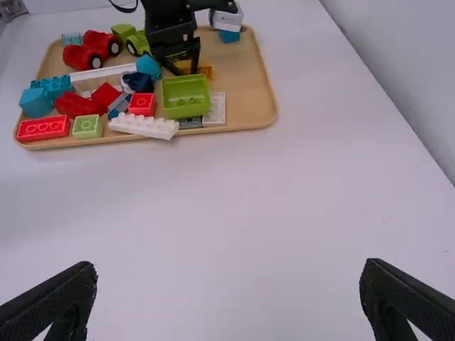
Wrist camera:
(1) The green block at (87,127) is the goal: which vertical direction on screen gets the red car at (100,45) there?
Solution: down
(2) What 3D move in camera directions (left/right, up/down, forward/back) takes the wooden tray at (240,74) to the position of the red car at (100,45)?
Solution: 244 millimeters to the left, 55 millimeters up, 9 millimeters forward
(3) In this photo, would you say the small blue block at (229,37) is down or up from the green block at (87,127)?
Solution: up
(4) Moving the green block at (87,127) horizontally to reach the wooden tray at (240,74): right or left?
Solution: right
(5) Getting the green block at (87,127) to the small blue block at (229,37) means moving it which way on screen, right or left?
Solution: right
